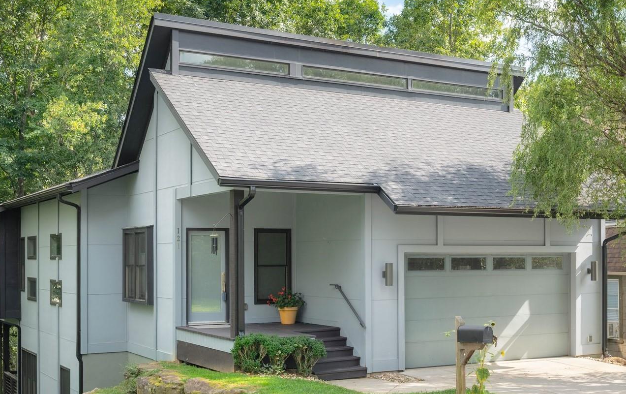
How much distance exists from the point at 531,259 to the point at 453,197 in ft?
9.52

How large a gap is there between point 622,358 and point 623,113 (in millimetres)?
8601

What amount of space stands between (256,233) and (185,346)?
105 inches

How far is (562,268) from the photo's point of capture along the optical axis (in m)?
15.7

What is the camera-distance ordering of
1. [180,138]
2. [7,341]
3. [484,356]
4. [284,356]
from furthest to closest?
1. [7,341]
2. [180,138]
3. [284,356]
4. [484,356]

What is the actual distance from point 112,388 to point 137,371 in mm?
686

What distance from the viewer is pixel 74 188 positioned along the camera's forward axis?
16102 millimetres

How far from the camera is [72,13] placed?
26.5 meters

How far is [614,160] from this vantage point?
40.2ft

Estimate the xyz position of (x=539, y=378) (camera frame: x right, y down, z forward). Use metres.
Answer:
(3.88, 3.10, 12.84)

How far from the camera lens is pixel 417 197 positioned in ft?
43.0

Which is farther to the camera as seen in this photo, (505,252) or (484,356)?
(505,252)

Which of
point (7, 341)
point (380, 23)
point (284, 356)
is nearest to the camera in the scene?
point (284, 356)

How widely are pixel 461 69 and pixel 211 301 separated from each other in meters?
9.06

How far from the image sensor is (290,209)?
15835 millimetres

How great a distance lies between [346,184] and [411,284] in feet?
8.48

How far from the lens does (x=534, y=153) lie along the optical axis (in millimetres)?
13064

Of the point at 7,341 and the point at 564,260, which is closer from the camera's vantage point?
the point at 564,260

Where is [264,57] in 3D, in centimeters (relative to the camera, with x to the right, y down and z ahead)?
(-108, -311, 1702)

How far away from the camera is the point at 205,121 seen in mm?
14058

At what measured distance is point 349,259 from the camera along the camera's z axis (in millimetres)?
13714

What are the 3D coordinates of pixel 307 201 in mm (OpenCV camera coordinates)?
(-105, 90, 15318)

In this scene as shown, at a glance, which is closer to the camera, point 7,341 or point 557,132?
point 557,132
